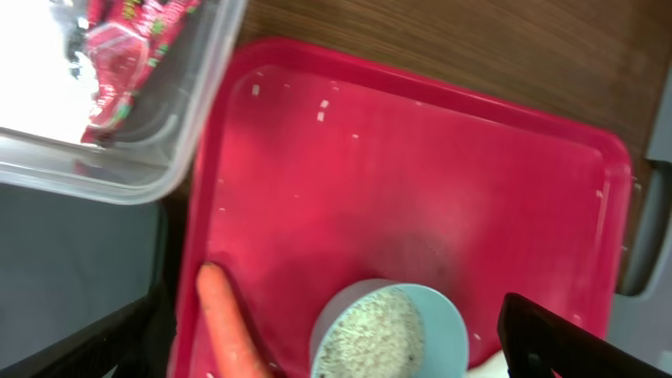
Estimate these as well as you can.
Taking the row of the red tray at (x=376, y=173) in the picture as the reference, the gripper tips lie below it.
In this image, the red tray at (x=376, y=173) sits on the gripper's right.
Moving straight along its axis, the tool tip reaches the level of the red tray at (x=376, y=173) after 6.9in.
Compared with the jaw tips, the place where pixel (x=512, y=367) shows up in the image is lower.
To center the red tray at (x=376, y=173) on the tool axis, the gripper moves 1.2in right and 1.3in down.
